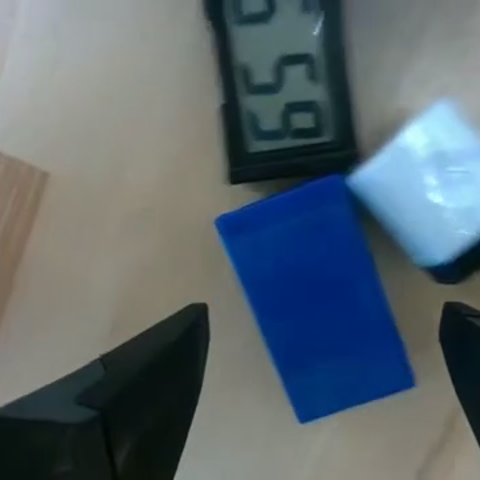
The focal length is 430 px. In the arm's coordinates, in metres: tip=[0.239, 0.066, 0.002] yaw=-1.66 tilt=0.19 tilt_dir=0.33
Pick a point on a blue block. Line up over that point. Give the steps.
Blue block: pixel (318, 296)
Spot straight below the gripper: (327, 317)
Offset right in the picture ≈ -0.003 m
Offset up in the picture ≈ 0.006 m
Picture right, in the arm's axes = (cos(yaw), sin(yaw)) = (cos(-1.66), sin(-1.66)) = (-0.089, -0.996)
Picture up, in the arm's axes = (-sin(yaw), cos(yaw)) = (0.996, -0.089)
Move = offset right × picture right + offset up × picture up = -0.003 × (-0.089, -0.996) + 0.006 × (0.996, -0.089) = (0.006, 0.002) m
Goal = tip + move = (0.239, 0.066) + (0.006, 0.002) = (0.245, 0.068) m
Length of the move = √(0.006² + 0.002²) = 0.006 m
Lined up to begin with (within 0.02 m)? 0.006 < 0.02, so yes
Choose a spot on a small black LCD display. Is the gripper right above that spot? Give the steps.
Small black LCD display: pixel (287, 91)
Spot straight below the gripper: (327, 317)
Offset right in the picture ≈ -0.010 m
Offset up in the picture ≈ 0.057 m
Picture right, in the arm's axes = (cos(yaw), sin(yaw)) = (cos(-1.66), sin(-1.66)) = (-0.089, -0.996)
Picture up, in the arm's axes = (-sin(yaw), cos(yaw)) = (0.996, -0.089)
Move = offset right × picture right + offset up × picture up = -0.010 × (-0.089, -0.996) + 0.057 × (0.996, -0.089) = (0.058, 0.005) m
Goal = tip + move = (0.239, 0.066) + (0.058, 0.005) = (0.297, 0.071) m
Length of the move = √(0.058² + 0.005²) = 0.058 m
Lined up (within 0.02 m)? 0.058 ≥ 0.02, so no
